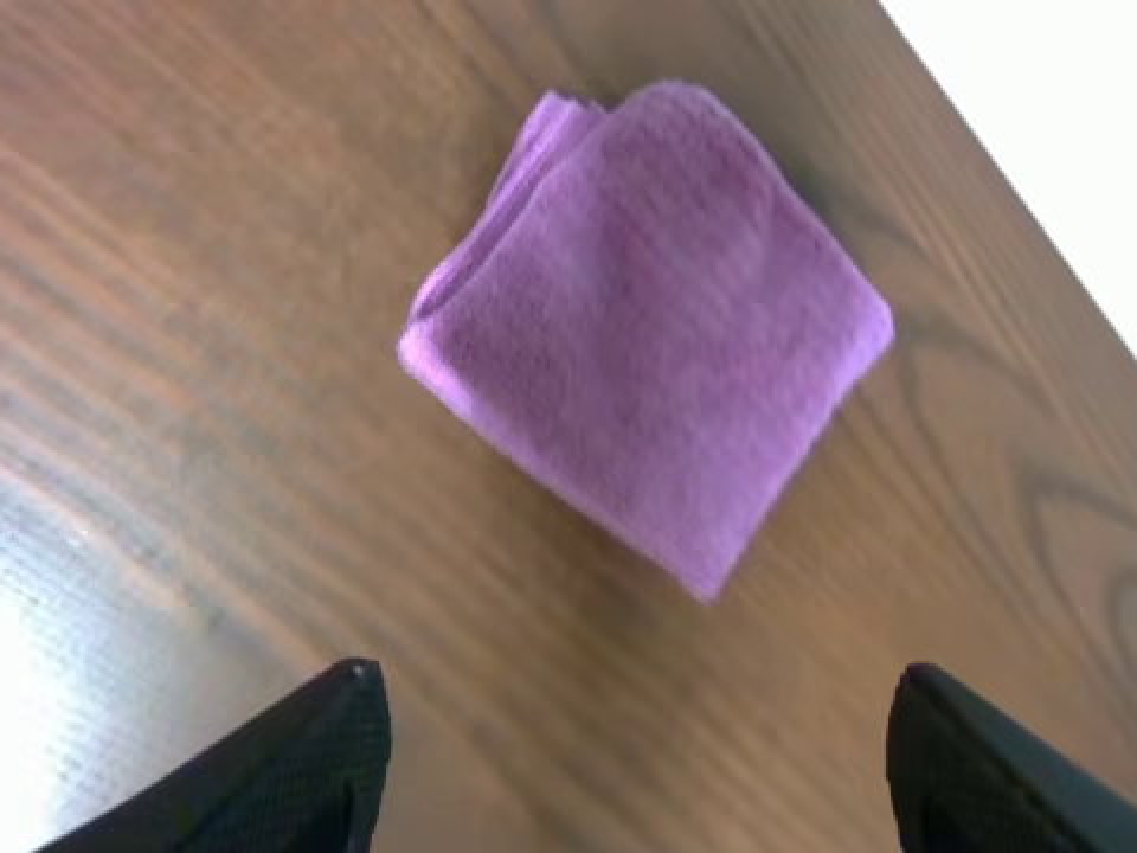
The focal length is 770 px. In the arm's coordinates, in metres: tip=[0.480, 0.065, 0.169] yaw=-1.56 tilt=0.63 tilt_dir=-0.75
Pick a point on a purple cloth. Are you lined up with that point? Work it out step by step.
Purple cloth: at (650, 330)
Going straight down, the gripper lands at: (388, 521)
Gap right in the image ≈ 0.073 m
Gap up in the image ≈ 0.062 m
Image right, in the arm's axes = (cos(yaw), sin(yaw)) = (cos(-1.56), sin(-1.56)) = (0.011, -1.000)
Image up, in the arm's axes = (-sin(yaw), cos(yaw)) = (1.000, 0.011)
Move = gap right * image right + gap up * image up = 0.073 * (0.011, -1.000) + 0.062 * (1.000, 0.011) = (0.063, -0.072) m
New position = tip + move = (0.480, 0.065) + (0.063, -0.072) = (0.543, -0.007) m
Length of the move = sqrt(0.063^2 + (-0.072)^2) = 0.096 m
Lined up (within 0.02 m)? 0.096 >= 0.02, so no
